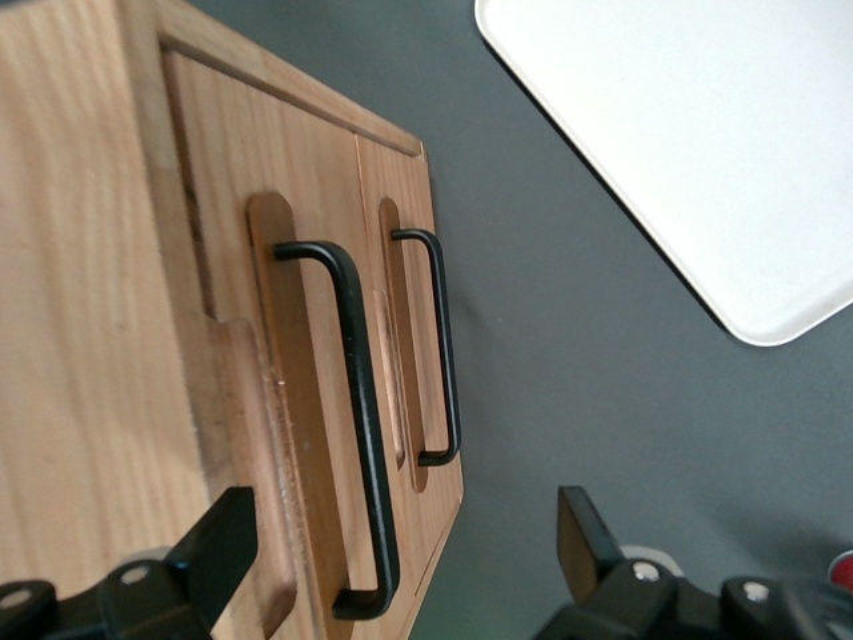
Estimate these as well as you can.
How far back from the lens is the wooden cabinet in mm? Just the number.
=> 175
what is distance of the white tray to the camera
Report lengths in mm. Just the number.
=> 399
